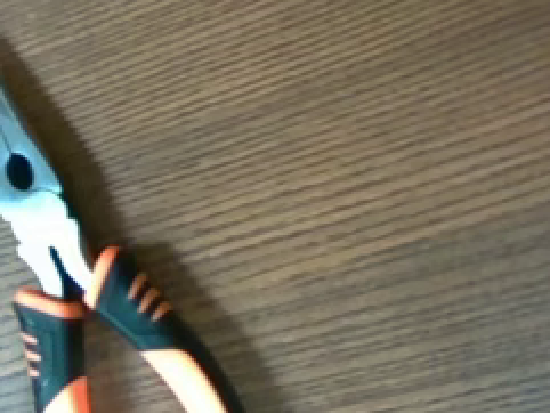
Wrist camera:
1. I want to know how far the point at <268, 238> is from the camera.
20.5 centimeters.
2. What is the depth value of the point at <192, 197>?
20.7 centimeters.
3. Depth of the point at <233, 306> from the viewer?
20.5 centimeters.
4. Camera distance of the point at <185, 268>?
20.6 centimeters.
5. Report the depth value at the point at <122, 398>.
20.4 centimeters.
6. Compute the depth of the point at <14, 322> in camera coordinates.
20.8 centimeters.
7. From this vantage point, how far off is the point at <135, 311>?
18.9 centimeters.
